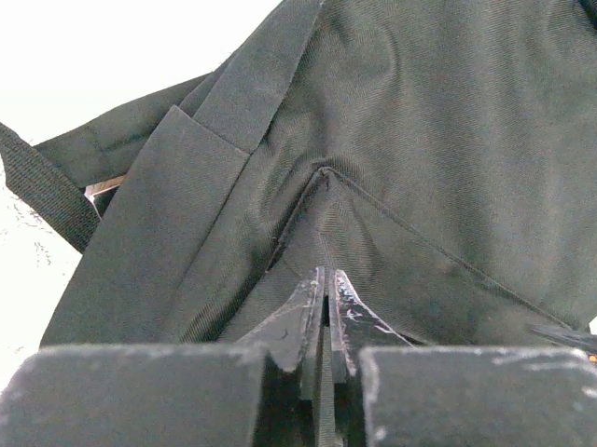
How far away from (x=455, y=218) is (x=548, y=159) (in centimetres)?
6.9

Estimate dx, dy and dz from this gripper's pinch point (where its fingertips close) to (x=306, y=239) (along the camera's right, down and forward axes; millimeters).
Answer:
(-7, -12, 62)

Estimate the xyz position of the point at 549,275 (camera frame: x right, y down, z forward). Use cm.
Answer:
(15.8, 3.3, 23.8)

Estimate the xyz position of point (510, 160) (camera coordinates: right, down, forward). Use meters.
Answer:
(0.126, -0.037, 0.227)

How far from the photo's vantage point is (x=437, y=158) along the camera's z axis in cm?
22.5

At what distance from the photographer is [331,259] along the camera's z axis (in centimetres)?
21.3

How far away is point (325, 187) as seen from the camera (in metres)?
0.213

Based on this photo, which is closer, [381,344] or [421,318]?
[381,344]

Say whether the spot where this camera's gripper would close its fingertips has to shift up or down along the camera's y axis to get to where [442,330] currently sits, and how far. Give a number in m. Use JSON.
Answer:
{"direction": "down", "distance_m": 0.045}

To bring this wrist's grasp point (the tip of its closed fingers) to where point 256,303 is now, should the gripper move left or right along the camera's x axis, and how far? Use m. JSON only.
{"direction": "left", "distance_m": 0.033}

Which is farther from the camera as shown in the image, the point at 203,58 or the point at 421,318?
the point at 203,58

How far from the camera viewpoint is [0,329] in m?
0.267

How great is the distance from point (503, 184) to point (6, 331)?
321mm

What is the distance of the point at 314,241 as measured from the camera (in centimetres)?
21.0

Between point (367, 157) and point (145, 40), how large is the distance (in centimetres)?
18.0

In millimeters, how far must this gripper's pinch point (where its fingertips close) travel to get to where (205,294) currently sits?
83

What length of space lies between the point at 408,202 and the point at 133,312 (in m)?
0.155

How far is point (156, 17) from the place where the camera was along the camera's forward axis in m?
0.285

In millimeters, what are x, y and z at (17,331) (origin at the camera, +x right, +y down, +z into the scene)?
(-178, 69, 269)

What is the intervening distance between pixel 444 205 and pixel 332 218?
6.8 cm

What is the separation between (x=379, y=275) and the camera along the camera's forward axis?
0.225 meters

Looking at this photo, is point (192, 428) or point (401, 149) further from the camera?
point (401, 149)

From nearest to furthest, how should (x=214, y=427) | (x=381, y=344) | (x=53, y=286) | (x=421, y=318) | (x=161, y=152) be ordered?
(x=214, y=427), (x=381, y=344), (x=161, y=152), (x=421, y=318), (x=53, y=286)

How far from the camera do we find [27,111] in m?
0.268

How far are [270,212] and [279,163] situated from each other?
0.026 meters

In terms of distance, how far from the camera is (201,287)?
0.206 m

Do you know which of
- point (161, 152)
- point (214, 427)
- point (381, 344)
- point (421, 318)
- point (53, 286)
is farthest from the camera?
point (53, 286)
